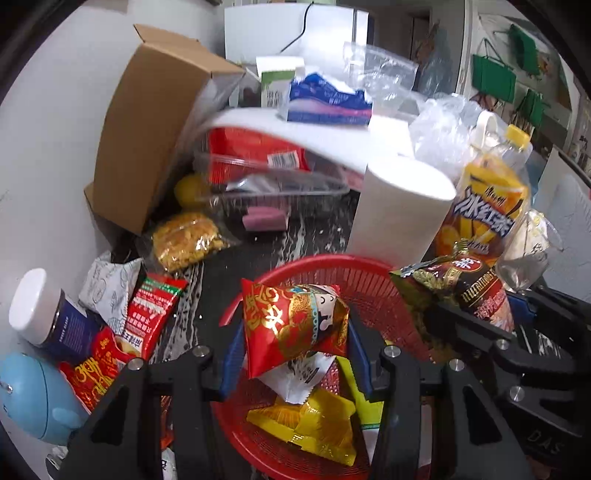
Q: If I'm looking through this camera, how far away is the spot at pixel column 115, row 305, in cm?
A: 17.5 cm
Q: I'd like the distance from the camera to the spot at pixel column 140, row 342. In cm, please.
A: 17.0 cm
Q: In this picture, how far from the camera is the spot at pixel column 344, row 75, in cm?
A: 36.5 cm
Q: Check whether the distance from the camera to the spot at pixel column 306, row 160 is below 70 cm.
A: yes
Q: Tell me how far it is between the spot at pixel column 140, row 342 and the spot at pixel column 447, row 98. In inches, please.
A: 22.0 in
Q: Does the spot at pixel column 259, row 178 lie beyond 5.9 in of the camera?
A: yes
